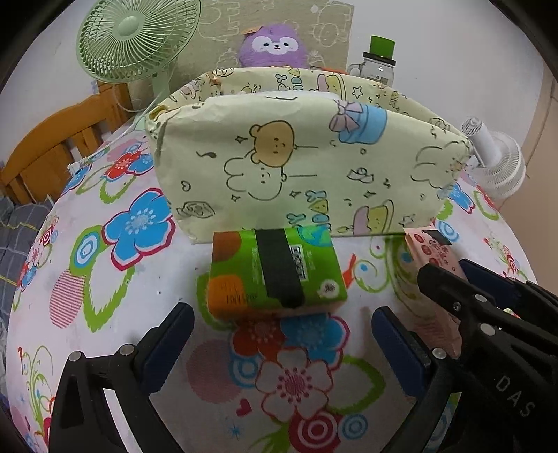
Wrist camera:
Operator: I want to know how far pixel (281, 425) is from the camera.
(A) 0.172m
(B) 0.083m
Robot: (B) 0.083m
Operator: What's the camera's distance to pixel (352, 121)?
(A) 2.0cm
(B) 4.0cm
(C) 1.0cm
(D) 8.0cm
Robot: (D) 8.0cm
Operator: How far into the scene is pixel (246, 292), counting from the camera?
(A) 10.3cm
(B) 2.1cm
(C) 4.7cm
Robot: (A) 10.3cm
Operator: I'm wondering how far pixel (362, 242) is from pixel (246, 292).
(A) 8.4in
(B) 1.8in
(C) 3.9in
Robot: (C) 3.9in
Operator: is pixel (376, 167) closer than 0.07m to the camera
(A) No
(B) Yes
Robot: (A) No
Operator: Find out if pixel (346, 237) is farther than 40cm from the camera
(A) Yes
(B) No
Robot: (B) No
